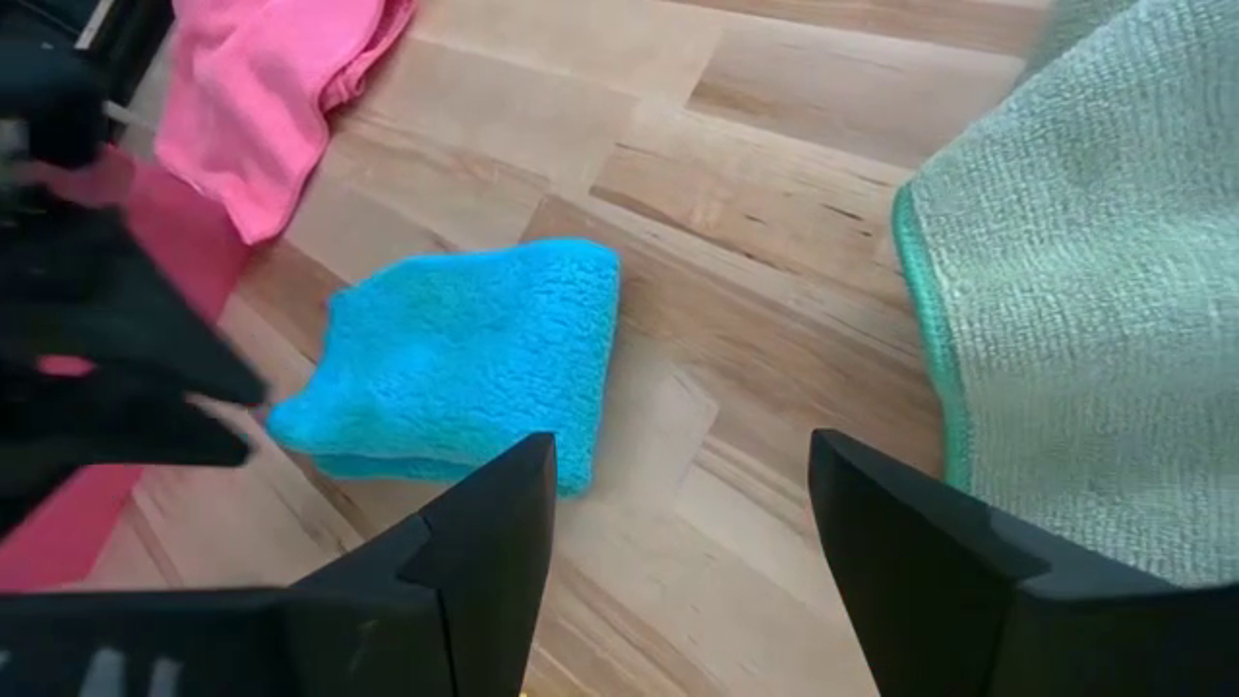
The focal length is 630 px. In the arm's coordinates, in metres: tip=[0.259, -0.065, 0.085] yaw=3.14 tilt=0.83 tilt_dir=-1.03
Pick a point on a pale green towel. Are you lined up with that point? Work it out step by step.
Pale green towel: pixel (1069, 213)
Where the gripper would land, going straight down: (825, 502)
Error right in the image ≈ 0.070 m
Error up in the image ≈ 0.059 m
Image right, in the arm's axes = (cos(yaw), sin(yaw)) = (cos(3.14), sin(3.14)) = (-1.000, 0.002)
Image up, in the arm's axes = (-sin(yaw), cos(yaw)) = (-0.002, -1.000)
Move = error right × image right + error up × image up = 0.070 × (-1.000, 0.002) + 0.059 × (-0.002, -1.000) = (-0.070, -0.059) m
New position = tip + move = (0.259, -0.065) + (-0.070, -0.059) = (0.189, -0.124) m
Length of the move = √((-0.070)² + (-0.059)²) = 0.092 m
Lined up (within 0.02 m)? 0.092 ≥ 0.02, so no
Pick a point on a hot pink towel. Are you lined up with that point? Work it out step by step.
Hot pink towel: pixel (273, 57)
Where the gripper would land, going straight down: (825, 502)
Error right in the image ≈ -0.278 m
Error up in the image ≈ 0.261 m
Image right, in the arm's axes = (cos(yaw), sin(yaw)) = (cos(3.14), sin(3.14)) = (-1.000, 0.002)
Image up, in the arm's axes = (-sin(yaw), cos(yaw)) = (-0.002, -1.000)
Move = error right × image right + error up × image up = -0.278 × (-1.000, 0.002) + 0.261 × (-0.002, -1.000) = (0.277, -0.262) m
New position = tip + move = (0.259, -0.065) + (0.277, -0.262) = (0.536, -0.327) m
Length of the move = √(0.277² + (-0.262)²) = 0.381 m
Lined up (within 0.02 m)? 0.381 ≥ 0.02, so no
